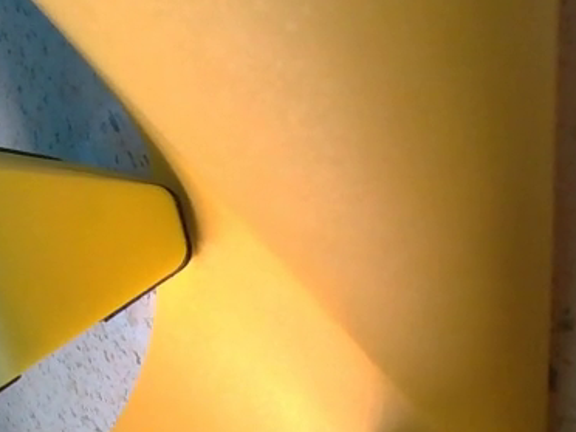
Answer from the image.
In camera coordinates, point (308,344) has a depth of 9.3 centimetres.
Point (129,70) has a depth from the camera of 12.0 centimetres.
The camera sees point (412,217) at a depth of 6.9 centimetres.
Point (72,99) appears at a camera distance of 15.2 centimetres.
